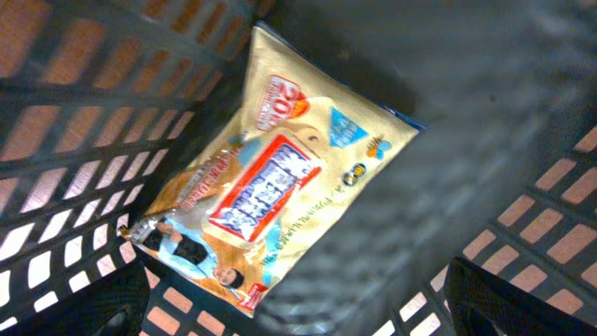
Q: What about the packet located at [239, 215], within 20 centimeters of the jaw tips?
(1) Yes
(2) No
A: 1
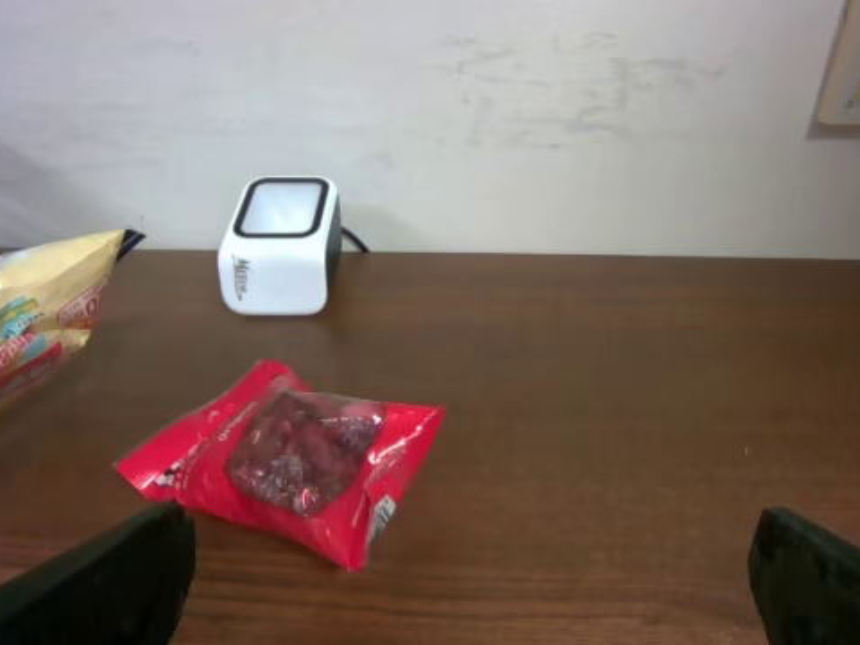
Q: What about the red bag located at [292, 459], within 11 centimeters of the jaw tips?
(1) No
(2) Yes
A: 1
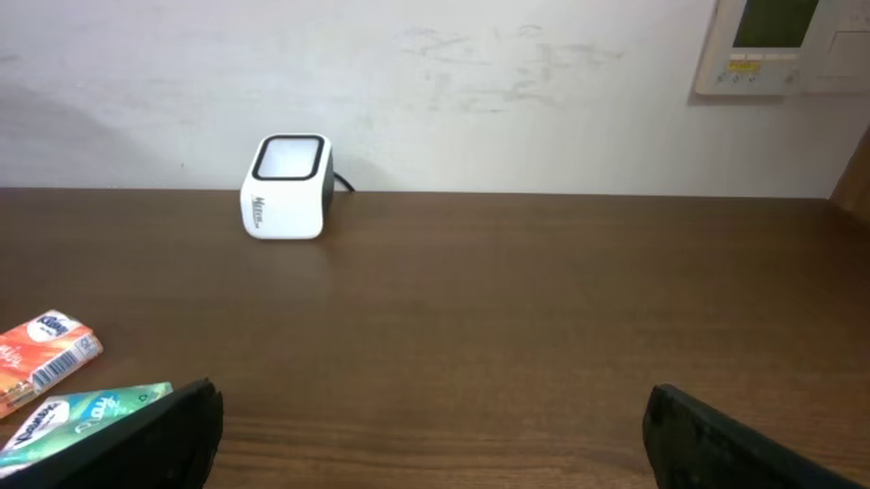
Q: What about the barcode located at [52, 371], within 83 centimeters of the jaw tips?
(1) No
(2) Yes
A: 2
